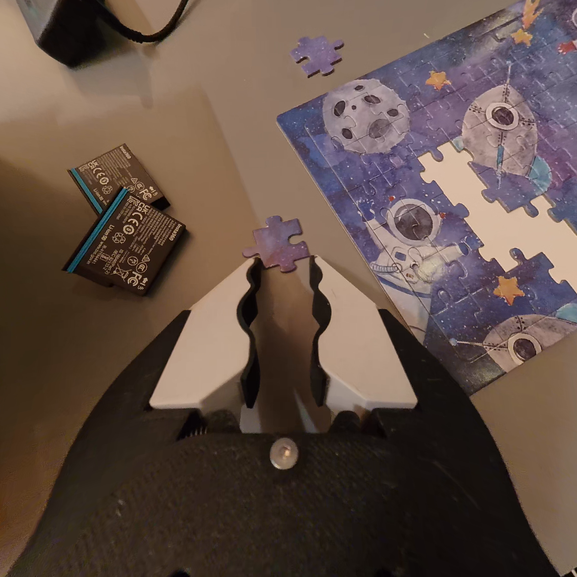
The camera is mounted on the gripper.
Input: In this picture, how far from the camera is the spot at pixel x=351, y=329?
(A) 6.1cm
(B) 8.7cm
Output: (B) 8.7cm
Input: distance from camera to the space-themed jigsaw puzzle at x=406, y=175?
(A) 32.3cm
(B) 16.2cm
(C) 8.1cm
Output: (B) 16.2cm
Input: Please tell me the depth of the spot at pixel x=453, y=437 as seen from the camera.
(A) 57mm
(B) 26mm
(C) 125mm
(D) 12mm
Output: (A) 57mm
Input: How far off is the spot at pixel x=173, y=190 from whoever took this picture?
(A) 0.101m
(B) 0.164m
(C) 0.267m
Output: (B) 0.164m
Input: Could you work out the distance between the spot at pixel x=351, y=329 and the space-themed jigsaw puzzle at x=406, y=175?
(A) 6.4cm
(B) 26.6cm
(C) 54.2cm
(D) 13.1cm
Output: (D) 13.1cm
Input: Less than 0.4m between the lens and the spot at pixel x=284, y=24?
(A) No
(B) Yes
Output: (B) Yes
